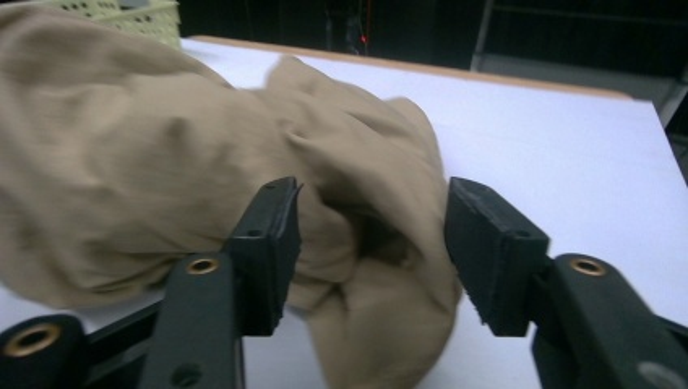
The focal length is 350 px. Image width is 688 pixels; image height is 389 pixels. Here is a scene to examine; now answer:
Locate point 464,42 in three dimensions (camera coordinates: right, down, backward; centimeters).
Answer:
(54.9, -68.4, -158.6)

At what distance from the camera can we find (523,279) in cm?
7.3

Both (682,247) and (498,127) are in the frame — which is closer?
(682,247)

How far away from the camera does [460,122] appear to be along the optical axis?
366mm

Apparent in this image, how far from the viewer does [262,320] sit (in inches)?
2.98

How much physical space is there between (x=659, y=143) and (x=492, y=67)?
1439 mm

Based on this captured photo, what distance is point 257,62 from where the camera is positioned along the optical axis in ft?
1.75

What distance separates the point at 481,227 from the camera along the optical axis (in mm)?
81

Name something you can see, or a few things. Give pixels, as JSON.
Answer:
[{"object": "cloth", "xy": [357, 268]}]

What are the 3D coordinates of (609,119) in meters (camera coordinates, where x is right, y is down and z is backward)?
(0.281, -0.079, -0.370)

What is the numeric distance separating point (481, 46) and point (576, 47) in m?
0.37

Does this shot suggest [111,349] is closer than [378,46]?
Yes

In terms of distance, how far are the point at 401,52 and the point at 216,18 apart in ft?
2.97

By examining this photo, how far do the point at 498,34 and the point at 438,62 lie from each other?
0.28 m

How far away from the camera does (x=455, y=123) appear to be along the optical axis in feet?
1.19

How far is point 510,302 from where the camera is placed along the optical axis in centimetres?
7.6

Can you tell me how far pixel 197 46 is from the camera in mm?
607
